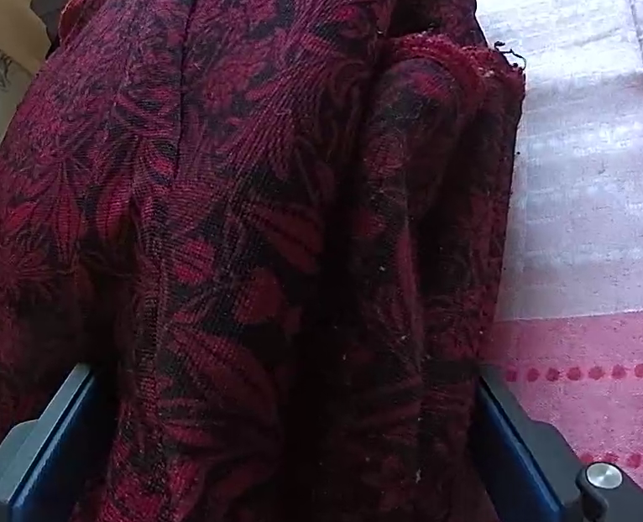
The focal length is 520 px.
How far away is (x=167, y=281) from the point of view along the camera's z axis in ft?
0.265

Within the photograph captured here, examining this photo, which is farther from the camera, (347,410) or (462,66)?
(462,66)

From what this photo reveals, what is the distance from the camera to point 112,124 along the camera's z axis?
104mm

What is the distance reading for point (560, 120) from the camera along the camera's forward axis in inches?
5.68

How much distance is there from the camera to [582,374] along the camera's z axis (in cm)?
10.8

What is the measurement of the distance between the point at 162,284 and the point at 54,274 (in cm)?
4.3

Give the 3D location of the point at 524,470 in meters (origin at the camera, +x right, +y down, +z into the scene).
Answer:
(0.035, 0.036, 0.078)

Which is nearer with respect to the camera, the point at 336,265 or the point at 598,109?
the point at 336,265

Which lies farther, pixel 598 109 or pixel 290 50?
pixel 598 109

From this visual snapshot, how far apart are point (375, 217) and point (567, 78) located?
0.108 meters

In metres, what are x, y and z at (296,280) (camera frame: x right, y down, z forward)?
(-0.004, 0.003, 0.082)

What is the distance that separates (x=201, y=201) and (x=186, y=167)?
0.41 inches

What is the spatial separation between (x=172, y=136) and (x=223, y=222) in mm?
28

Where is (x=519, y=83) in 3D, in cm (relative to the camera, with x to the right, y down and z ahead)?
(5.3, -4.6, 12.5)

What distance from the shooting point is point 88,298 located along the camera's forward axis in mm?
104

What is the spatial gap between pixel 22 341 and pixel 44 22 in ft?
6.379

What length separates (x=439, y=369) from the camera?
96 millimetres

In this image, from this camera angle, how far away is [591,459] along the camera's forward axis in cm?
9.7

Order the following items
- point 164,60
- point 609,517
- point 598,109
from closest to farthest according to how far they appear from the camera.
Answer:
point 609,517 < point 164,60 < point 598,109

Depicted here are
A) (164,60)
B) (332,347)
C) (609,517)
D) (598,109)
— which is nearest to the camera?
(609,517)

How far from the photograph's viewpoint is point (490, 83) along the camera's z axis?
0.382 feet

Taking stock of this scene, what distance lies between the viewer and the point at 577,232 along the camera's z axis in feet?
0.412

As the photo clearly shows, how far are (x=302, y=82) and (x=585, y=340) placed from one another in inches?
3.43
